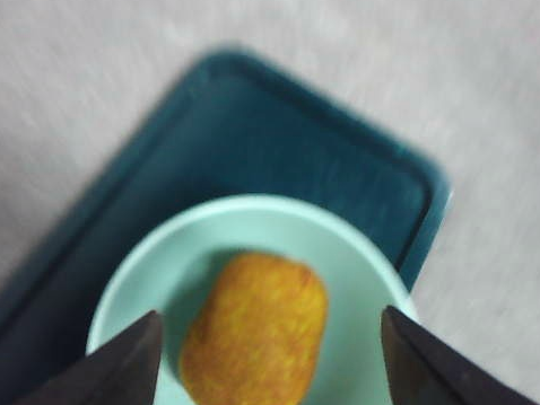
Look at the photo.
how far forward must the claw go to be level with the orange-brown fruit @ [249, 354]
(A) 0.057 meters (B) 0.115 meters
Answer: (A)
